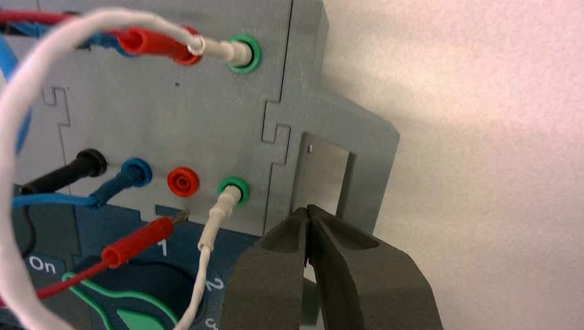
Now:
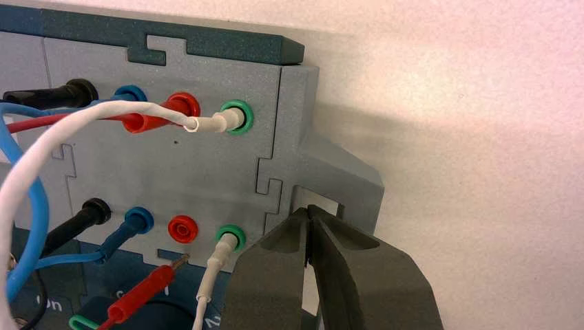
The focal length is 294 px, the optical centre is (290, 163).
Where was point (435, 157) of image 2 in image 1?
[445, 124]
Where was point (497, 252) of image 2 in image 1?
[505, 226]
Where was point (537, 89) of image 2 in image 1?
[557, 50]
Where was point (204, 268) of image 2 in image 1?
[204, 223]
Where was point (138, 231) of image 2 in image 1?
[135, 182]
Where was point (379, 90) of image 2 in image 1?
[389, 52]
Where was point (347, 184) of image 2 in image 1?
[359, 131]
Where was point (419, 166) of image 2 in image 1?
[429, 134]
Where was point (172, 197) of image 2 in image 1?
[172, 147]
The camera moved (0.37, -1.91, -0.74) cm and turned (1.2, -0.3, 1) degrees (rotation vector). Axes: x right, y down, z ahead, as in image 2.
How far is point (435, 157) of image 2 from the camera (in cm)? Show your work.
Match in image 1: (445, 124)
Lens distortion: small
Without the rotation = (445, 124) rotated by (-1.2, 0.3, -1) degrees = (446, 127)
Shift in y = 127 - 157 = -30 px
Pixels from centre = 127 - 163 = -36 px
Depth = (focal length * move down - pixels from centre * move ahead) / shift = (294 * (-1.91) - (-36) * (-0.74)) / (-30) = (-561.54 - 26.64) / (-30) = -588.18 / (-30) = 19.6 cm
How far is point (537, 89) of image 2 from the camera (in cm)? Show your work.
Match in image 1: (557, 50)
Lens distortion: small
Without the rotation = (557, 50) rotated by (-1.2, 0.3, -1) degrees = (556, 52)
Shift in y = 52 - 89 = -37 px
Pixels from centre = 52 - 163 = -111 px
Depth = (focal length * move down - pixels from centre * move ahead) / shift = (294 * (-1.91) - (-111) * (-0.74)) / (-37) = (-561.54 - 82.14) / (-37) = -643.68 / (-37) = 17.4 cm
